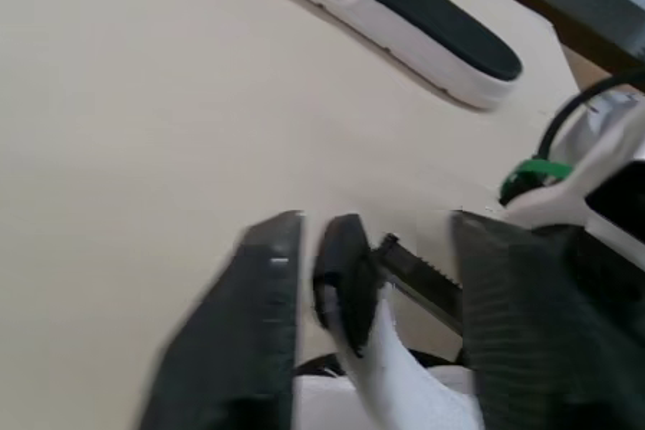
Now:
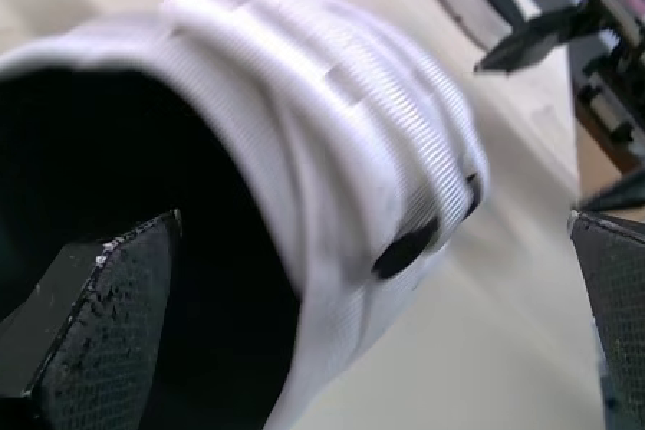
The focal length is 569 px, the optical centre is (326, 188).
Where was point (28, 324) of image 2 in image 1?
on the gripper
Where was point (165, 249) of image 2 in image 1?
on the gripper
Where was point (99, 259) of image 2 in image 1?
on the gripper
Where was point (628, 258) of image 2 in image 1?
on the gripper
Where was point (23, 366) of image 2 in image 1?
on the gripper
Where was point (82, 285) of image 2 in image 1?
on the gripper
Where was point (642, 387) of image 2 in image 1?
on the gripper
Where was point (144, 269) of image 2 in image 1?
on the gripper
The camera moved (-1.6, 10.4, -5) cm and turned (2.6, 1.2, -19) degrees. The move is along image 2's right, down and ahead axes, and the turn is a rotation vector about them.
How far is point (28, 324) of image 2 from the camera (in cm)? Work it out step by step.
In image 1: it moves with the camera, so can't triangulate
Depth ~ 6.4 cm
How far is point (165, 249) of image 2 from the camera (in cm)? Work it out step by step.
In image 1: it moves with the camera, so can't triangulate
Depth ~ 9.5 cm
